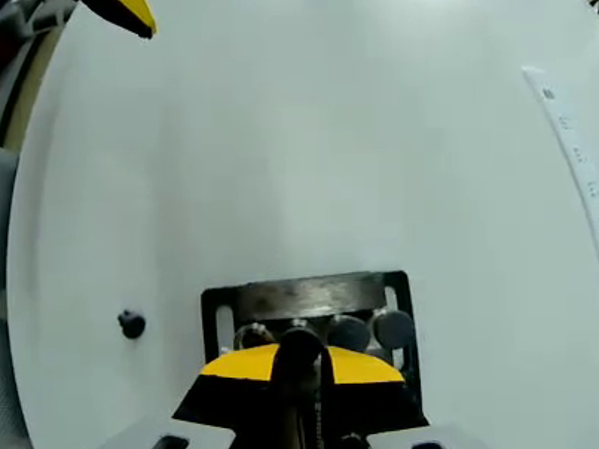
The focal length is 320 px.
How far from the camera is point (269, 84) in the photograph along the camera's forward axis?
25.1 centimetres

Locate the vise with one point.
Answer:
(231, 309)

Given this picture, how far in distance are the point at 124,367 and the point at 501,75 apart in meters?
0.454

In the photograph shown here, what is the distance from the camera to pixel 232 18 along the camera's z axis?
0.906 feet

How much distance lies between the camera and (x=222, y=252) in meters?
0.211

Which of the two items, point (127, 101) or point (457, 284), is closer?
point (457, 284)

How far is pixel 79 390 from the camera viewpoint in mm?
174

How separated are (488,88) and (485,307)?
221mm

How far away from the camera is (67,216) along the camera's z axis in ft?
0.691

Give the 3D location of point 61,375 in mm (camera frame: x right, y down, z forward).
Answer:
(-184, 124, 175)

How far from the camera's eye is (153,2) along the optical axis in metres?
0.286

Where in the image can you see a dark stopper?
(299,354)

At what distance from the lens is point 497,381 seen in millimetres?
190

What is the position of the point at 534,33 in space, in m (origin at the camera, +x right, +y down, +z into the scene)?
(0.363, -0.281, 0.315)

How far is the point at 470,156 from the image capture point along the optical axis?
9.52 inches

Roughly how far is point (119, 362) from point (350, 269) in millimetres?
177

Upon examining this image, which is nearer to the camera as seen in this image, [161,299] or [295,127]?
[161,299]

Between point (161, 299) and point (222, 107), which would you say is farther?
point (222, 107)

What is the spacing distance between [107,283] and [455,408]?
271 millimetres
